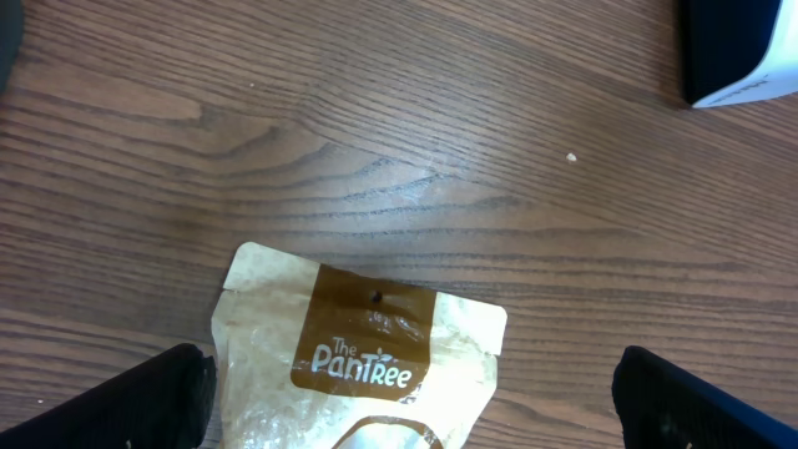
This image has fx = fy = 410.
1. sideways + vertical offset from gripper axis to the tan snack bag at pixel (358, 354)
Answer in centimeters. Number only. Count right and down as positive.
(-2.1, 7.8)
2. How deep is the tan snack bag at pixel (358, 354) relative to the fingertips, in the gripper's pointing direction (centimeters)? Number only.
8.6
